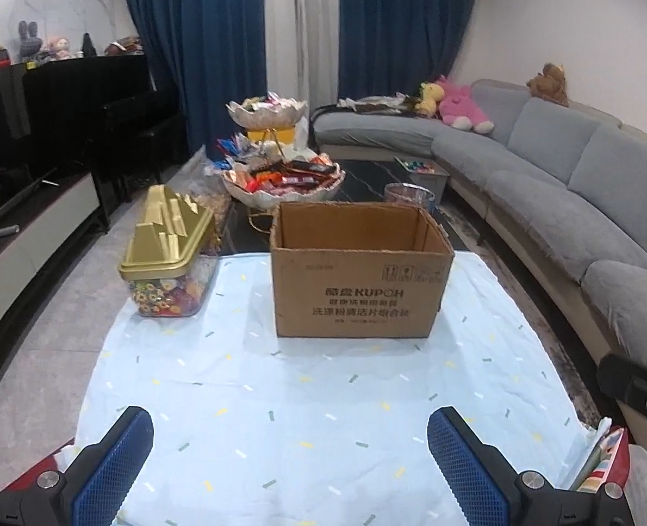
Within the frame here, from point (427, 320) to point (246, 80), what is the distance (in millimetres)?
2579

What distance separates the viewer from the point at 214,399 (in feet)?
1.25

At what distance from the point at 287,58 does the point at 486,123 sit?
5.175 ft

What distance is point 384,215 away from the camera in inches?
20.91

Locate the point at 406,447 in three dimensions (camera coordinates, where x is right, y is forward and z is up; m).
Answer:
(0.102, 0.335, -0.208)

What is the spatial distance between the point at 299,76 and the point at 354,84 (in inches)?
18.65

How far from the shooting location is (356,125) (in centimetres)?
201.1

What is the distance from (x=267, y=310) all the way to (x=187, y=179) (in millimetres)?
371

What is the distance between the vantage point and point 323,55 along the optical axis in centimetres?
242.7

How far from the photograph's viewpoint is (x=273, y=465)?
310mm

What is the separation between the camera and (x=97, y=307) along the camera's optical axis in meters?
1.13

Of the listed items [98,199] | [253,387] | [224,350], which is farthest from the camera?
[98,199]

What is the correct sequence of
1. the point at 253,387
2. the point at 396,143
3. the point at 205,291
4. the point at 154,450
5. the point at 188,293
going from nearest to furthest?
the point at 154,450, the point at 253,387, the point at 188,293, the point at 205,291, the point at 396,143

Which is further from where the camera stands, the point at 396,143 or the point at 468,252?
the point at 396,143

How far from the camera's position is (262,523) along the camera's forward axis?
0.829 feet

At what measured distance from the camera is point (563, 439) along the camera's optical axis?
32.5 cm

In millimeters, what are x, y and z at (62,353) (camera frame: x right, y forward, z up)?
(-944, 908, -294)

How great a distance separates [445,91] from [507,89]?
0.54m

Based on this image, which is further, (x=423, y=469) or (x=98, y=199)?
(x=98, y=199)

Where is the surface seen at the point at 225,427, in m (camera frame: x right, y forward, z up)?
(-0.114, 0.348, -0.193)

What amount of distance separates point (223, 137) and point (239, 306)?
2.46 meters

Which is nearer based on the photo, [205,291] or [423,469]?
[423,469]

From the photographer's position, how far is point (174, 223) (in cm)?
49.3
